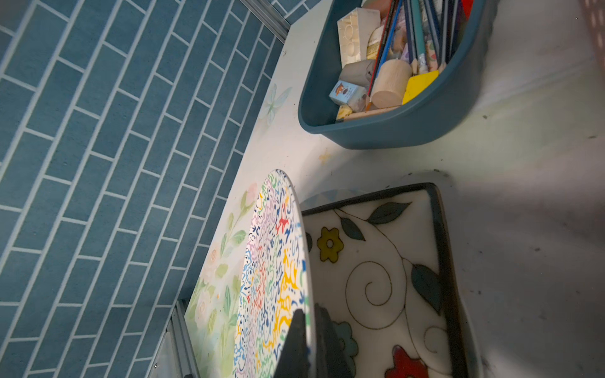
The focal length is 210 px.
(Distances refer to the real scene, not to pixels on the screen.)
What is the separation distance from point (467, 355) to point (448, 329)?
0.047 ft

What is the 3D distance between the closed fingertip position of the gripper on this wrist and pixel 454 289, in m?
0.099

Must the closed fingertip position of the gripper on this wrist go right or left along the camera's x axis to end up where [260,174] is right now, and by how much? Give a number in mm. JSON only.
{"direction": "left", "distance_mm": 91}

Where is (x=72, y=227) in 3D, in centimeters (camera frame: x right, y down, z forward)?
(-45.1, 5.6, 40.8)

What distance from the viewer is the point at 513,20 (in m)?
0.169

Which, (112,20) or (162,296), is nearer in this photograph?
(112,20)

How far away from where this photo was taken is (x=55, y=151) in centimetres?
38.1

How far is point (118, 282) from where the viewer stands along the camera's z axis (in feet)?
1.538

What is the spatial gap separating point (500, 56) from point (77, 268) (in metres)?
0.704

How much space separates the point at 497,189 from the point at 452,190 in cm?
2.7

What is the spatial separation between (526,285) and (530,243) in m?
0.023

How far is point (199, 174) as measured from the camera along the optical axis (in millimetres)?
529

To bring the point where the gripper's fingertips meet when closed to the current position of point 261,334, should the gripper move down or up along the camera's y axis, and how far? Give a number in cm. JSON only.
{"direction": "down", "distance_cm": 4.4}

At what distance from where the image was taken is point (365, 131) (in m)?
0.175

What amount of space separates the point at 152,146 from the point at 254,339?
1.521 ft

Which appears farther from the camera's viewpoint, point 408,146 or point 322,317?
point 408,146

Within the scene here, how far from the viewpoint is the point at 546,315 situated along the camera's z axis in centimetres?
11.4

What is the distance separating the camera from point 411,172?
194 mm

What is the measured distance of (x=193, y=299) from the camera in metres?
0.478

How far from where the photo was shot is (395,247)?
16.9cm

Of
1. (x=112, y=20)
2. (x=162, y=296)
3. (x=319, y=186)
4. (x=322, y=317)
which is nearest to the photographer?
(x=322, y=317)

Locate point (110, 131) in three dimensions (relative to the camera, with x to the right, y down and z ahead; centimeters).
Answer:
(-38.5, -12.0, 41.8)

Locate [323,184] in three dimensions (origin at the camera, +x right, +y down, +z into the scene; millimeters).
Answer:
(23, -13, 276)

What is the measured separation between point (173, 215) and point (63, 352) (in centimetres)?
32.2

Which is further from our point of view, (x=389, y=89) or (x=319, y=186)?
(x=319, y=186)

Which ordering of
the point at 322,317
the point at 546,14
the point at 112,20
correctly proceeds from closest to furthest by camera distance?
the point at 322,317
the point at 546,14
the point at 112,20

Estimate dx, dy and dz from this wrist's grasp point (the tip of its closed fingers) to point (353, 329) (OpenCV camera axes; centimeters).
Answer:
(4.0, 5.4, 8.3)
